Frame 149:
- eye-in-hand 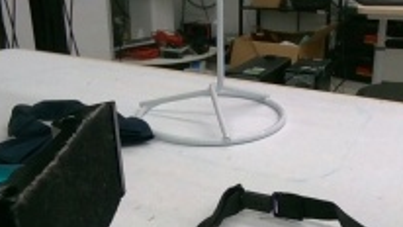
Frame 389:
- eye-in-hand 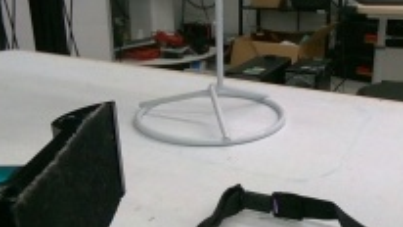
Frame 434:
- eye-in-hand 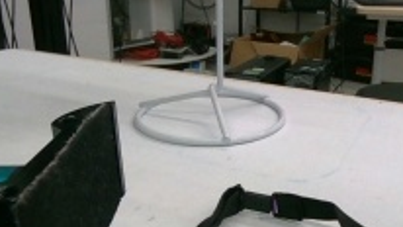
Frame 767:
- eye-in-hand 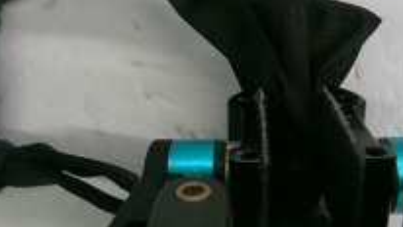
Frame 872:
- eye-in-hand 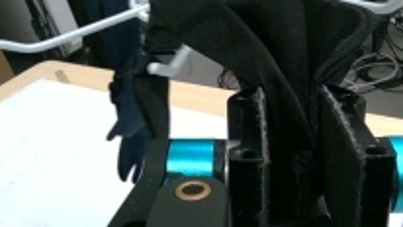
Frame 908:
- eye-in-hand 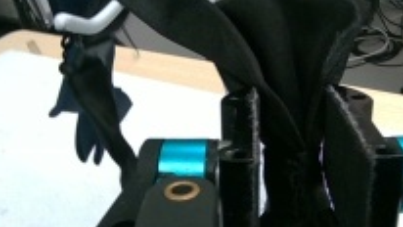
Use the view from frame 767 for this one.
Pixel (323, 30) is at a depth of 10 centimeters.
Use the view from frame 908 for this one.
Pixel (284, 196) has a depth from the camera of 10 centimeters.
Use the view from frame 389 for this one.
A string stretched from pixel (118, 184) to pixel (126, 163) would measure 22 centimeters.
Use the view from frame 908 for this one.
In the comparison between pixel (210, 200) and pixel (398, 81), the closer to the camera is pixel (210, 200).
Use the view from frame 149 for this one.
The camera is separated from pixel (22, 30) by 176 centimeters.
